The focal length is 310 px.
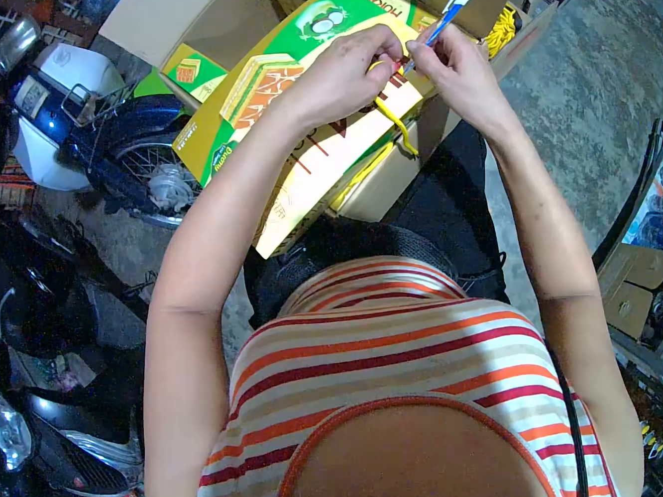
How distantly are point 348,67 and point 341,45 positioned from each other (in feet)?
0.08

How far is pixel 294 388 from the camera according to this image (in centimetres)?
17.7

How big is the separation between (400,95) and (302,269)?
0.27m

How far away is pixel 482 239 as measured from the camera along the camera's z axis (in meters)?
0.43

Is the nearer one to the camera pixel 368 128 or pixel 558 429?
pixel 558 429

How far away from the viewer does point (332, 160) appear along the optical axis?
0.31m

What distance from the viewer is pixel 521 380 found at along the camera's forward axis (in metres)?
0.16

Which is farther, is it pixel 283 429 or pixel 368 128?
pixel 368 128

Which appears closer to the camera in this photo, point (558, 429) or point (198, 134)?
point (558, 429)

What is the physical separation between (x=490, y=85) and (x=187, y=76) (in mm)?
448

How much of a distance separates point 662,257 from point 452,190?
0.73m

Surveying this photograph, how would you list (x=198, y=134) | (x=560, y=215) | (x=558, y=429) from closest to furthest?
1. (x=558, y=429)
2. (x=560, y=215)
3. (x=198, y=134)

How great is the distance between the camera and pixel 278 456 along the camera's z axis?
143 mm

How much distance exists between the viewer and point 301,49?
303 millimetres

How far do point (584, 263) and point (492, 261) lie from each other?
193mm

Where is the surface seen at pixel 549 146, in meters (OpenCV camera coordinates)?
(0.765, -0.374, 0.850)

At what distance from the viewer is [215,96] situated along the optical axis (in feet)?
1.09

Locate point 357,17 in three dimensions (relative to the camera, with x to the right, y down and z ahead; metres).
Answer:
(0.017, -0.272, 0.287)

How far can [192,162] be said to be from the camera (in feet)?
1.14

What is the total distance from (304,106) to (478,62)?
0.16 metres

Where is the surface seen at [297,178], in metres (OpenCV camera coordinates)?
(-0.037, -0.074, 0.321)

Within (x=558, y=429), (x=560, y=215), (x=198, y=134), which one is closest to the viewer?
(x=558, y=429)

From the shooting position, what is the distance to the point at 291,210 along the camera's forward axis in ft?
1.07
